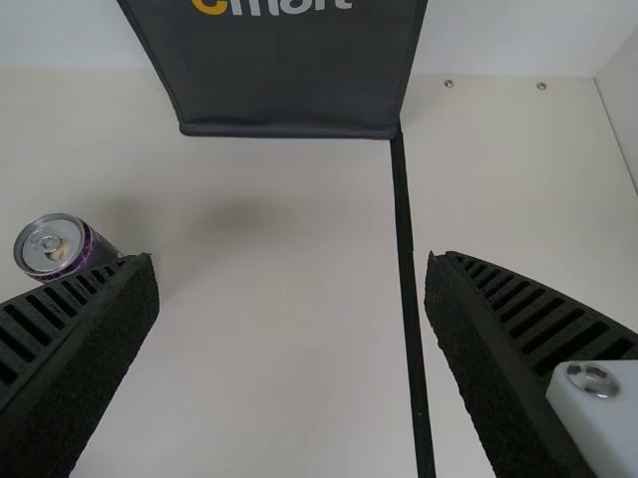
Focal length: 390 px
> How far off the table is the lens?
about 43.3cm
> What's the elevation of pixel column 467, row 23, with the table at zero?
about 8.5cm
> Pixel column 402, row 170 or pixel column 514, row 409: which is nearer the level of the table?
pixel column 402, row 170
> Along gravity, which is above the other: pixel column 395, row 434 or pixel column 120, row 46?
pixel column 120, row 46
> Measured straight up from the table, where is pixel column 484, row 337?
about 35.3cm
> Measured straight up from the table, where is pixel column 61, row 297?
about 34.7cm
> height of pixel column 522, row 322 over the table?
about 35.2cm
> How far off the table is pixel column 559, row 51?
about 4.7cm
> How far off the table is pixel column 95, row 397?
about 34.5cm
